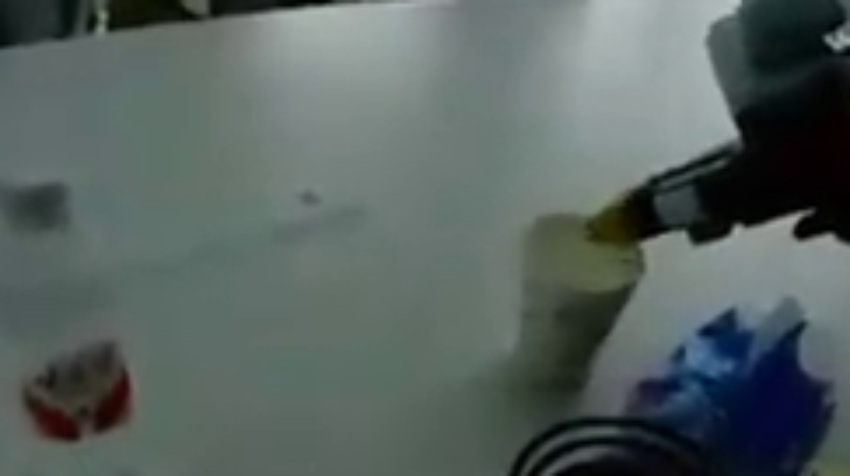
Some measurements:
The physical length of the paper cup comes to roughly 9.0 cm.
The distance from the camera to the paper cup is 40.6 cm.
